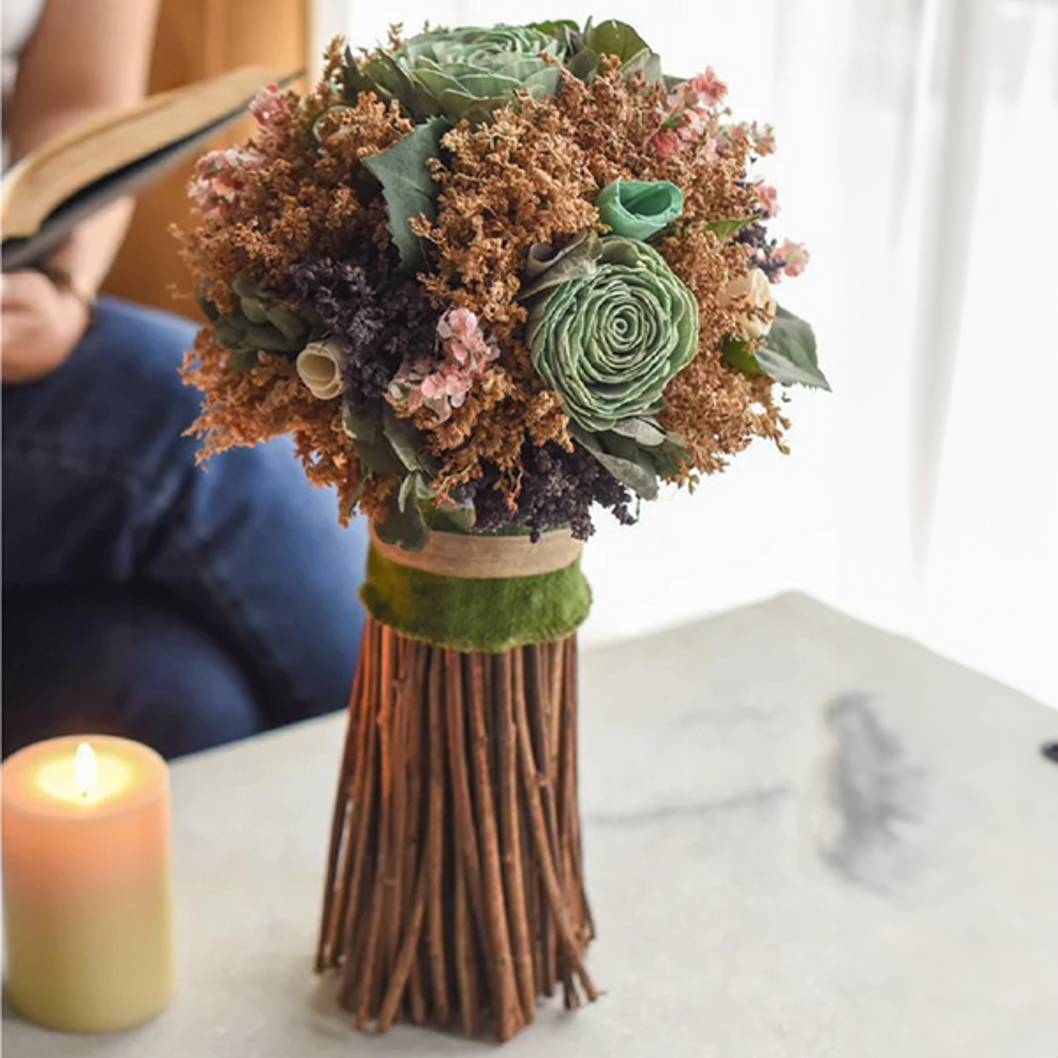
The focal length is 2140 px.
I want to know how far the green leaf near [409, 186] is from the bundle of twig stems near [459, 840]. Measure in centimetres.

It comes to 29.2 centimetres.

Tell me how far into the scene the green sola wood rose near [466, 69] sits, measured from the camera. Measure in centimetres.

Approximately 84.8 centimetres.

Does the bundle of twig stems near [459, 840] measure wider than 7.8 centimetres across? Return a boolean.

True

